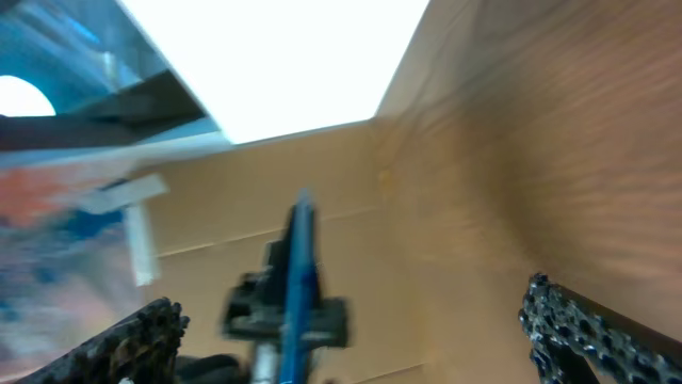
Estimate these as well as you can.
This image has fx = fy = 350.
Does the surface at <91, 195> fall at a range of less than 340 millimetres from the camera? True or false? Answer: False.
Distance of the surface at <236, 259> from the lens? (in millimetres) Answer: The depth is 818 millimetres.
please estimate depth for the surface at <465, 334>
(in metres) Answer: Estimated at 0.556 metres.
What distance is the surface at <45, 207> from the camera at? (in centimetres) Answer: It's 80.2 centimetres away.
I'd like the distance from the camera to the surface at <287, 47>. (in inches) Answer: Maybe 20.5 inches.
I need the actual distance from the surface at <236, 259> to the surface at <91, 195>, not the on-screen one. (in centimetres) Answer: approx 37.8 centimetres
